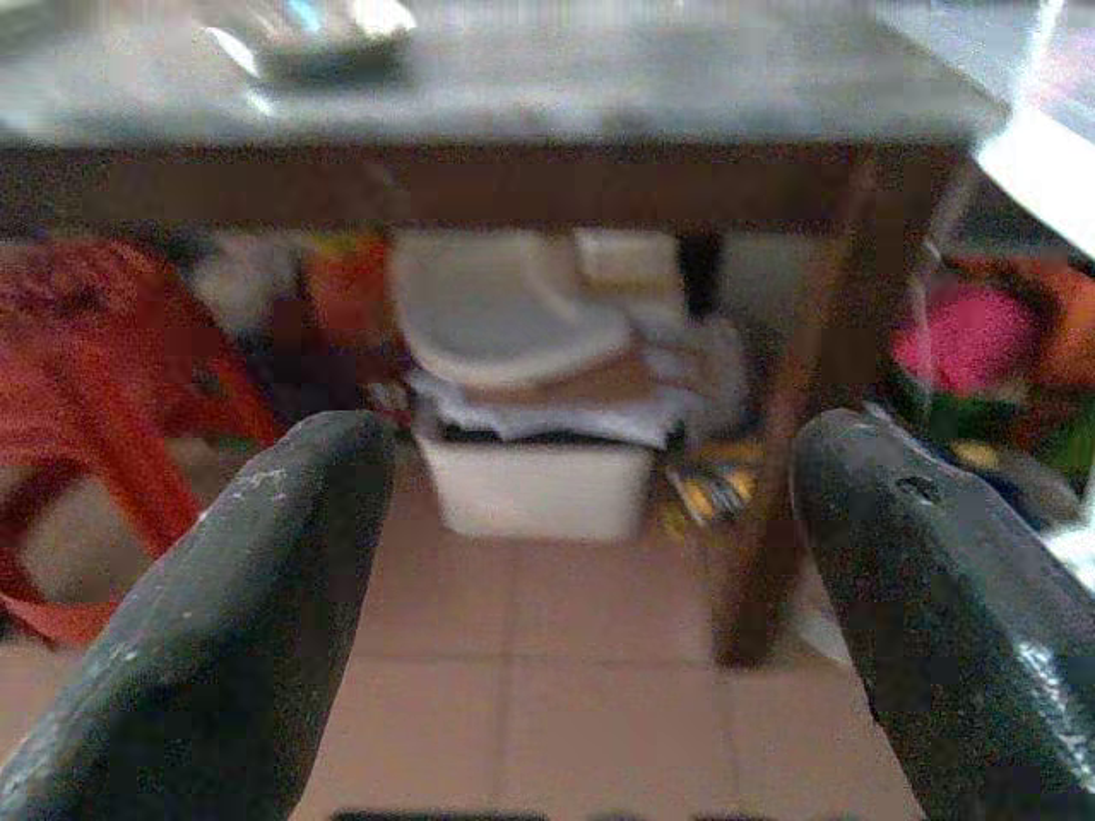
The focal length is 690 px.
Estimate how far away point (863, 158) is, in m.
0.424
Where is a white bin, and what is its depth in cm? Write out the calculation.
Pixel: (529, 462)
Edges: (431, 481), (644, 500)
Size in pixels = √((644 − 431)² + (500 − 481)²) = 214 px
Actual size ≈ 30.1 cm
Depth = focal length × actual size / size in pixels = 690 × 30.1 / 214 = 97.1 cm
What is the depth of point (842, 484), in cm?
8.6
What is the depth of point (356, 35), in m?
0.477
